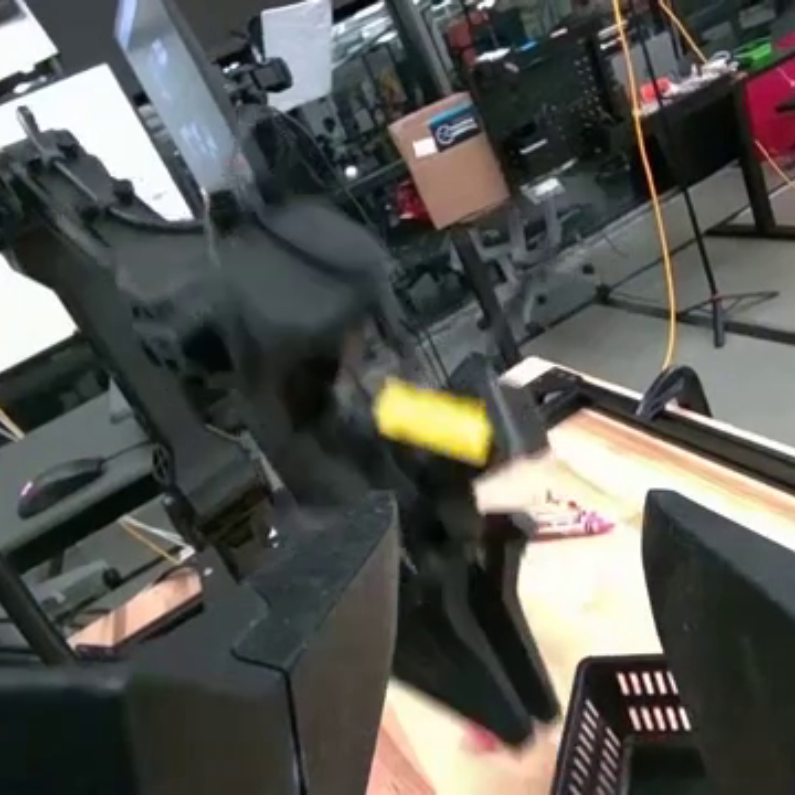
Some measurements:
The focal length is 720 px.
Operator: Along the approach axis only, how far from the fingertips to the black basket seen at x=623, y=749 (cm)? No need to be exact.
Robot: That'd be 20 centimetres.
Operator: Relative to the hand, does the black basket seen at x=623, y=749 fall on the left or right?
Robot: Right, I think.
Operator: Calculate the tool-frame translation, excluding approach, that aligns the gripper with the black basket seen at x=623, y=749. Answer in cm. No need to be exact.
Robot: Move the gripper 8 centimetres to the right and 27 centimetres down.
